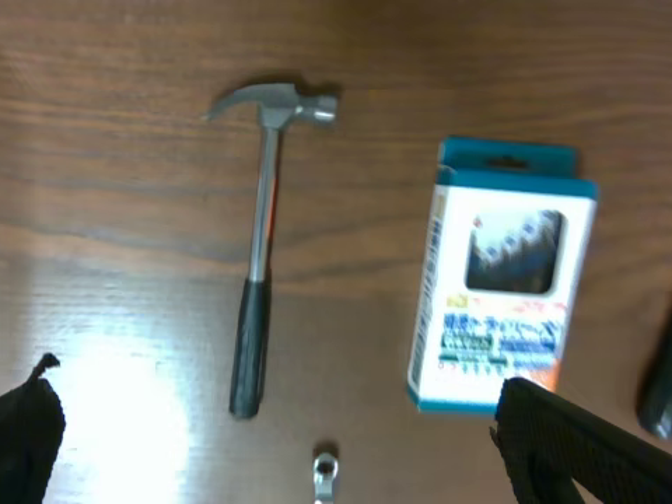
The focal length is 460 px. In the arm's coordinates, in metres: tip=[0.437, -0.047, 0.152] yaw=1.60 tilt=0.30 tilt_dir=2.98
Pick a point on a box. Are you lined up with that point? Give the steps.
Box: pixel (513, 207)
Going straight down, the gripper lands at: (259, 277)
Offset right in the image ≈ 0.129 m
Offset up in the image ≈ 0.038 m
Image right, in the arm's axes = (cos(yaw), sin(yaw)) = (cos(1.60), sin(1.60)) = (-0.029, 1.000)
Image up, in the arm's axes = (-sin(yaw), cos(yaw)) = (-1.000, -0.029)
Move = offset right · image right + offset up · image up = 0.129 · (-0.029, 1.000) + 0.038 · (-1.000, -0.029) = (-0.042, 0.128) m
Goal = tip + move = (0.437, -0.047) + (-0.042, 0.128) = (0.395, 0.081) m
Length of the move = √((-0.042)² + 0.128²) = 0.135 m
Lined up (within 0.02 m)? 0.135 ≥ 0.02, so no
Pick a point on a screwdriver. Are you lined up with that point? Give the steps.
Screwdriver: pixel (668, 384)
Going straight down, the gripper lands at: (259, 277)
Offset right in the image ≈ 0.236 m
Offset up in the image ≈ -0.063 m
Image right, in the arm's axes = (cos(yaw), sin(yaw)) = (cos(1.60), sin(1.60)) = (-0.029, 1.000)
Image up, in the arm's axes = (-sin(yaw), cos(yaw)) = (-1.000, -0.029)
Move = offset right · image right + offset up · image up = 0.236 · (-0.029, 1.000) + (-0.063) · (-1.000, -0.029) = (0.056, 0.238) m
Goal = tip + move = (0.437, -0.047) + (0.056, 0.238) = (0.493, 0.191) m
Length of the move = √(0.056² + 0.238²) = 0.244 m
Lined up (within 0.02 m)? 0.244 ≥ 0.02, so no
